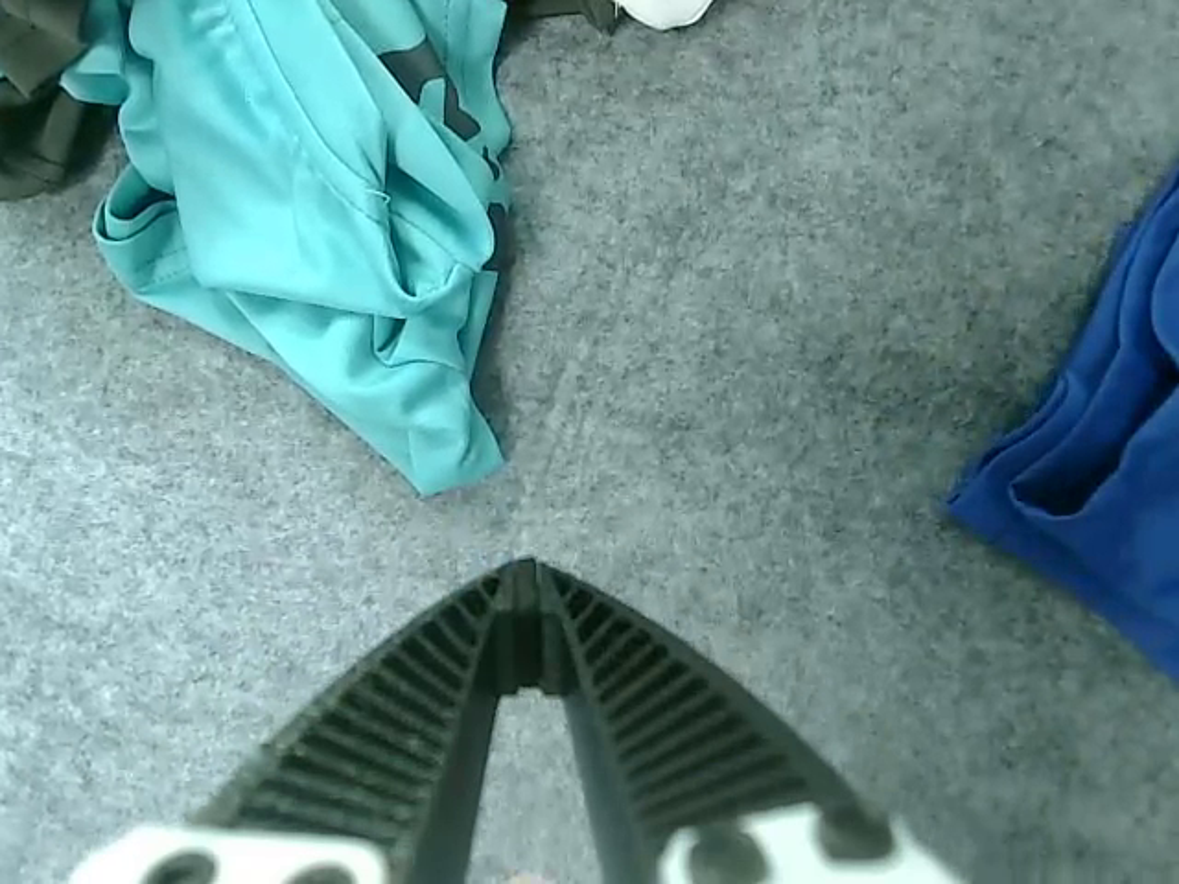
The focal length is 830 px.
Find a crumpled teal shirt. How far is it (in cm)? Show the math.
Location: (314, 221)
Edge pixels: (100, 247), (500, 247)
Apparent span = 500 - 100 = 400 px
Actual span ~ 12.2 cm
Distance from the camera = focal length * actual span / apparent span = 830 * 12.2 / 400 = 25.3 cm
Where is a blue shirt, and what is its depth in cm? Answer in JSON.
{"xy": [1106, 461], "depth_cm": 24.3}
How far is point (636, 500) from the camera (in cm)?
27.0
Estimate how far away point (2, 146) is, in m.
0.257
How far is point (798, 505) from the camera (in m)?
0.268
